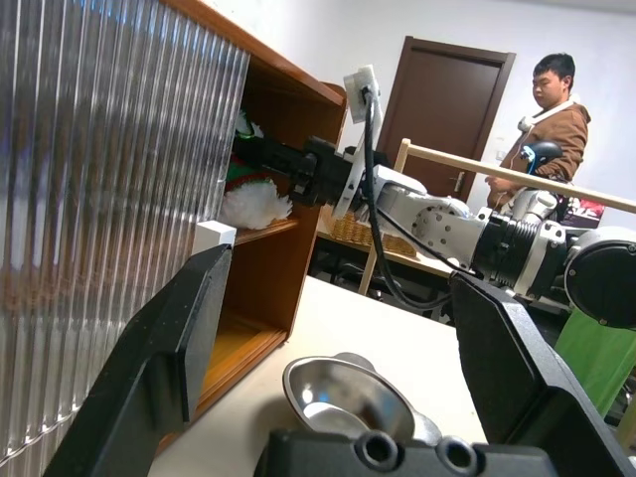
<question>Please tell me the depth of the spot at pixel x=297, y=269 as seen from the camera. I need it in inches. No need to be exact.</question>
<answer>Close to 20 in.</answer>
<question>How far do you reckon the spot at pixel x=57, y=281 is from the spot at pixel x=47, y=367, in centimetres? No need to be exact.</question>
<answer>It's about 5 cm.</answer>
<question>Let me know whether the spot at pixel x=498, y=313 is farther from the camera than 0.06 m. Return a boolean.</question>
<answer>true</answer>
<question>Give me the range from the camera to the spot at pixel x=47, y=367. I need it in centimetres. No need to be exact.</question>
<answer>Somewhere near 19 cm.</answer>
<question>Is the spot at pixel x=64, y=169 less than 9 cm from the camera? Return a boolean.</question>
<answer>false</answer>
